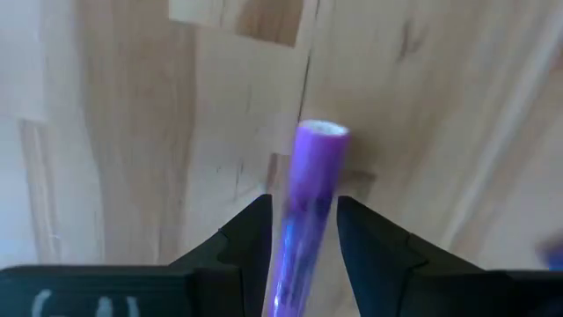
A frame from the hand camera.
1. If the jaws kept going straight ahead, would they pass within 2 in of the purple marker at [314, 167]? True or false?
True.
